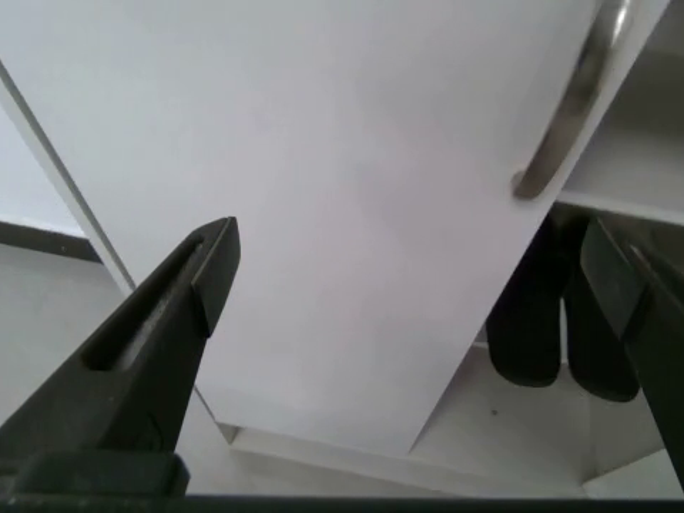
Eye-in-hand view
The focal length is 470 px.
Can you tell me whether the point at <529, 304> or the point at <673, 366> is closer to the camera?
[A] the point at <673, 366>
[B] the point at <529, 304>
A
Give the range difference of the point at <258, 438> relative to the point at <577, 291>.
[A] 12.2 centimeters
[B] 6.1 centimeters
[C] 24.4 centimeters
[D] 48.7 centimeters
C
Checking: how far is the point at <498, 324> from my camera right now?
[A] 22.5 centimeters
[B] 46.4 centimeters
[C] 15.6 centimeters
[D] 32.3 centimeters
B
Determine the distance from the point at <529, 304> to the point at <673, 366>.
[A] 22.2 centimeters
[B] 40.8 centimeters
B
